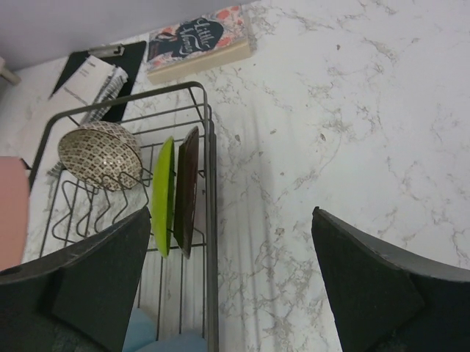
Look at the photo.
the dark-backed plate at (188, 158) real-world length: 13.3 centimetres.
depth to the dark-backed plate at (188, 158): 30.1 centimetres.
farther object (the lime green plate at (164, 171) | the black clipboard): The black clipboard.
